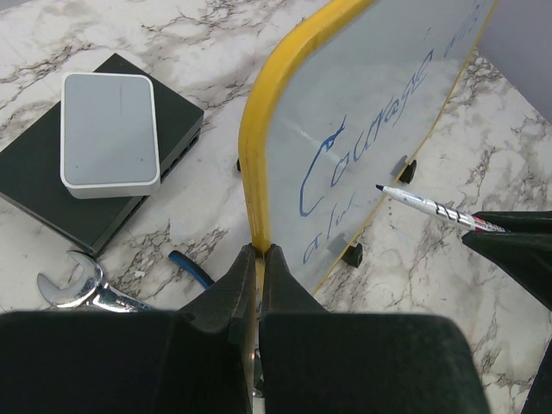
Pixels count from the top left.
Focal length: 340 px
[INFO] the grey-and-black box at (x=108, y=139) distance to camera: 26.5 centimetres
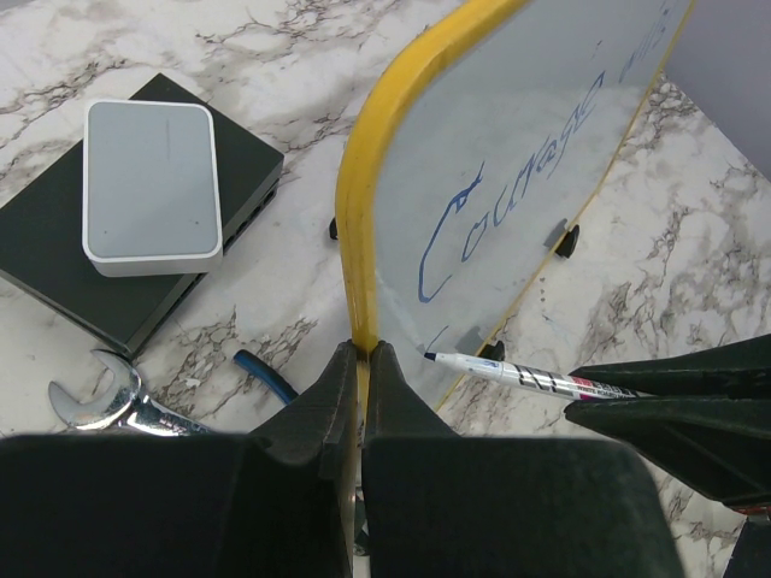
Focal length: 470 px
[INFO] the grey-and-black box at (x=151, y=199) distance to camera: 26.4 centimetres
